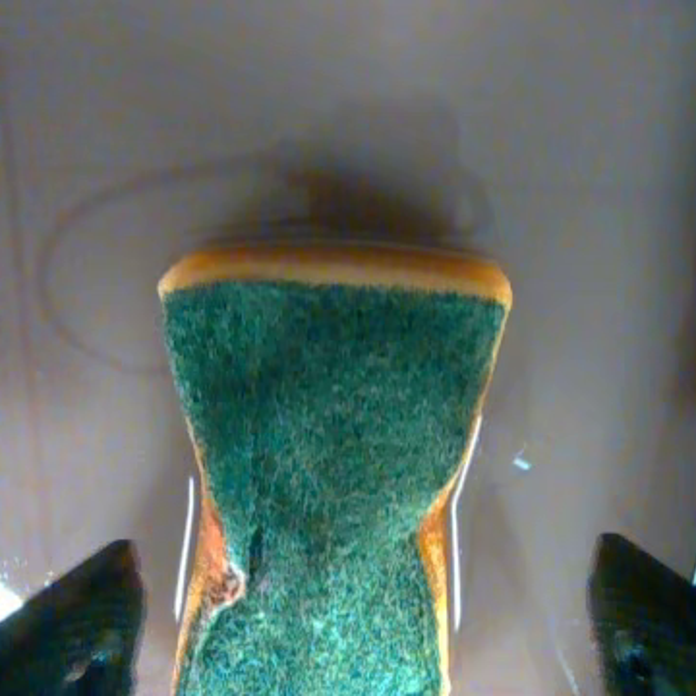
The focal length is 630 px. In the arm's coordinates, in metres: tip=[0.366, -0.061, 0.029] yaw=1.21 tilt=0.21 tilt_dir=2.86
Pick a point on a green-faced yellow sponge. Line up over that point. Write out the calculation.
Green-faced yellow sponge: pixel (333, 339)
Where the gripper would land: (366, 543)
Offset right in the picture ≈ -0.005 m
Offset up in the picture ≈ 0.034 m
Picture right, in the arm's axes = (cos(yaw), sin(yaw)) = (cos(1.21), sin(1.21)) = (0.353, 0.936)
Picture up, in the arm's axes = (-sin(yaw), cos(yaw)) = (-0.936, 0.353)
Move = offset right · picture right + offset up · picture up = -0.005 · (0.353, 0.936) + 0.034 · (-0.936, 0.353) = (-0.034, 0.007) m
Target = tip + move = (0.366, -0.061) + (-0.034, 0.007) = (0.332, -0.054) m
Length of the move = √((-0.034)² + 0.007²) = 0.035 m
Lined up already (within 0.02 m)? 0.035 ≥ 0.02, so no
